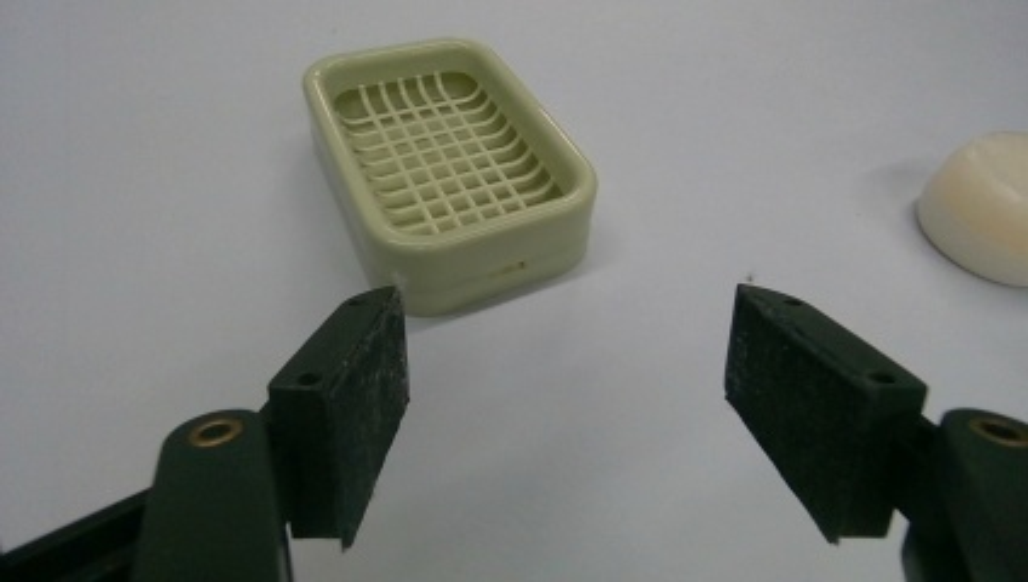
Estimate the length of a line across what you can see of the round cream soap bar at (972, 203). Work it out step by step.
True size ≈ 5.3 cm
Edges: (972, 144), (972, 270)
Apparent size = 270 - 144 = 126 px
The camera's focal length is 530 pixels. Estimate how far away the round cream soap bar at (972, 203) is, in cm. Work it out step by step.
Distance = focal length · true size / apparent size = 530 · 5.3 / 126 = 22.3 cm
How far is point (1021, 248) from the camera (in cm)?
20.1
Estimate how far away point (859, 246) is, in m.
0.225
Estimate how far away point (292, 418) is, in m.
0.068
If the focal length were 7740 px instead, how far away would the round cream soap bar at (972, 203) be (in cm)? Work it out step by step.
Distance = focal length · true size / apparent size = 7740 · 5.3 / 126 = 325.6 cm
